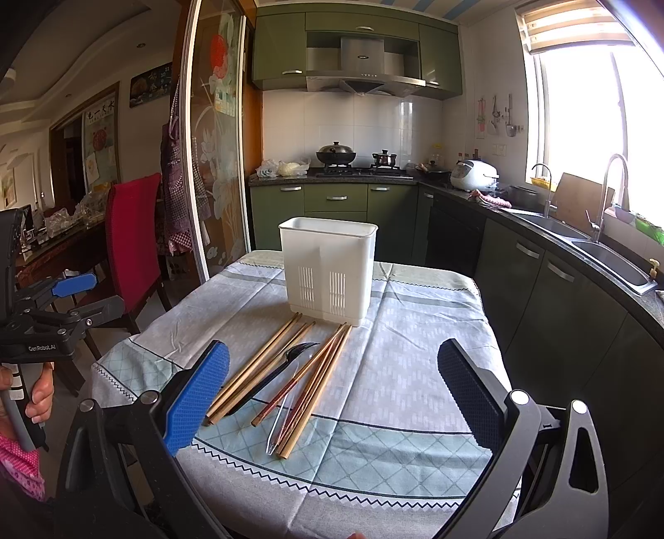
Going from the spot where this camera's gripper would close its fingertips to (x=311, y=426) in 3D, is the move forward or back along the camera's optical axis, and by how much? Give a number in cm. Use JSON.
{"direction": "forward", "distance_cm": 12.0}

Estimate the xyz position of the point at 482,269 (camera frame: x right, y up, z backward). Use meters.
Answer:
(0.723, 0.022, -1.065)

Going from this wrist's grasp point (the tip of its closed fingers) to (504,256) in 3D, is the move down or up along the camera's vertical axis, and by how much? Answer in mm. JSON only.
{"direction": "up", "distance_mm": 107}

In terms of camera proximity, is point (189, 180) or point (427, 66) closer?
point (189, 180)

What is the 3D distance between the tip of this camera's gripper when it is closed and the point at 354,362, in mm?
231

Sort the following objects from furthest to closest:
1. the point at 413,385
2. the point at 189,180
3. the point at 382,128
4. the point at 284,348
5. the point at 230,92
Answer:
the point at 382,128, the point at 230,92, the point at 189,180, the point at 284,348, the point at 413,385

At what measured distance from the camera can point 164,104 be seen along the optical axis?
5.777ft

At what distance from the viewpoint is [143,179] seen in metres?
0.860

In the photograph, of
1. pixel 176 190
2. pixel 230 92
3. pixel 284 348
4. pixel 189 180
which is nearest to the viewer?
pixel 284 348

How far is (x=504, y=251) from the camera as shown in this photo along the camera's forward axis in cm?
88.3

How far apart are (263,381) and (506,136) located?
1985 millimetres

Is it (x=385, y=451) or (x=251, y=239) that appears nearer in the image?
(x=385, y=451)

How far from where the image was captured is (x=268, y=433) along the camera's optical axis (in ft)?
0.780

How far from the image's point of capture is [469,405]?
0.076 metres

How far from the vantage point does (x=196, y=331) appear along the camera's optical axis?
39.1cm

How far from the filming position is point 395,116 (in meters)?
1.998

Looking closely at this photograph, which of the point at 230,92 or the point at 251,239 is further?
the point at 251,239

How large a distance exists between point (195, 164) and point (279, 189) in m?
0.864

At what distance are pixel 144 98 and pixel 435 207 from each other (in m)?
2.973

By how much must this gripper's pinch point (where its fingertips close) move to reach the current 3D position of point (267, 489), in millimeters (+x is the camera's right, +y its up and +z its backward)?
(-60, -168, -43)

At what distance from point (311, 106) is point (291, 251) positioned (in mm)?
2128

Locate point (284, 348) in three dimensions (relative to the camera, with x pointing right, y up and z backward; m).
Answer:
(-0.066, -0.110, -0.362)

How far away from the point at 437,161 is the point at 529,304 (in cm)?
173.0

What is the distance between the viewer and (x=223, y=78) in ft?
3.412

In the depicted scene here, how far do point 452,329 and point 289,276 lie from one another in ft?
0.944

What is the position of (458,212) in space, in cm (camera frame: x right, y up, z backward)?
(70.0, 33.7, -124.3)

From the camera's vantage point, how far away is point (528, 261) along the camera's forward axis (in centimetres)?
73.6
